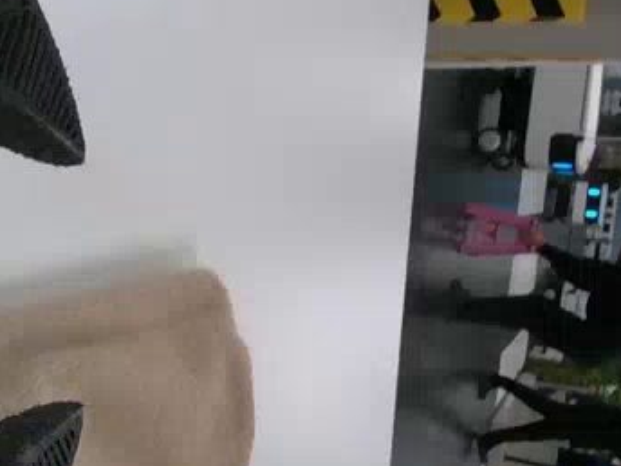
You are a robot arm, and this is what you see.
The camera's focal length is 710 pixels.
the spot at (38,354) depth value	10 inches
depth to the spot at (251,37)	15 inches
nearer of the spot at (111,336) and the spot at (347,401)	The spot at (111,336)
